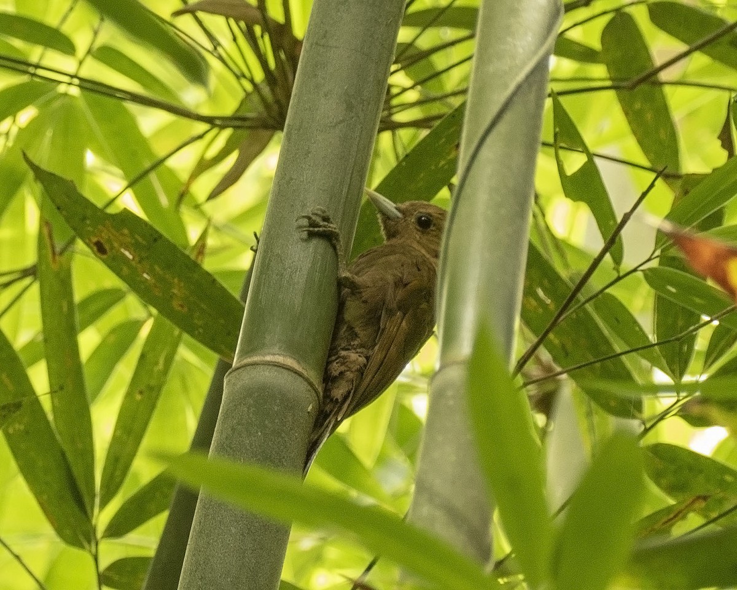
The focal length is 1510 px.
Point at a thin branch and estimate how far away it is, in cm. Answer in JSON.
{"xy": [584, 278], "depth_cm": 89.4}
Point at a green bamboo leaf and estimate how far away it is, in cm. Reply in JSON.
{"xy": [66, 361], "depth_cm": 108.9}
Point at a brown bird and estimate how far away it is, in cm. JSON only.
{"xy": [378, 308], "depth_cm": 112.4}
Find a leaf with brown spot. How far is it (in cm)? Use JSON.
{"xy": [151, 267], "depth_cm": 102.1}
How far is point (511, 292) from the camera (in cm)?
71.9
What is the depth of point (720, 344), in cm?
104.5
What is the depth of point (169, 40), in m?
1.218
